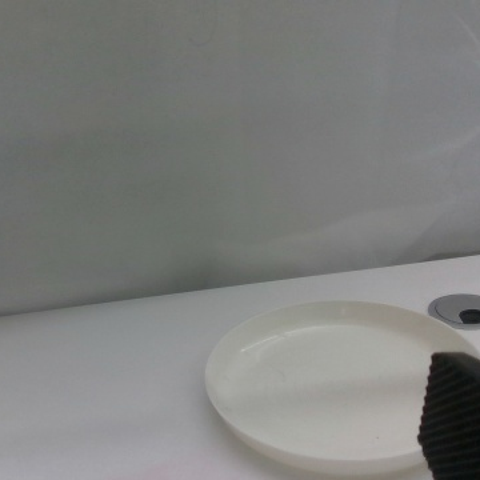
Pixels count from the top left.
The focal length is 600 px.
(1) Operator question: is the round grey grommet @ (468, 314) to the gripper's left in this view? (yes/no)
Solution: No
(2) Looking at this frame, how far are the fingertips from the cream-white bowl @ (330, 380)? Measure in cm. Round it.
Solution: Right now, the cream-white bowl @ (330, 380) is 34 centimetres from the gripper tips.
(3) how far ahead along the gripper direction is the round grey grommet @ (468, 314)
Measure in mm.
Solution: The approach-axis offset between the TCP and the round grey grommet @ (468, 314) is 341 millimetres.
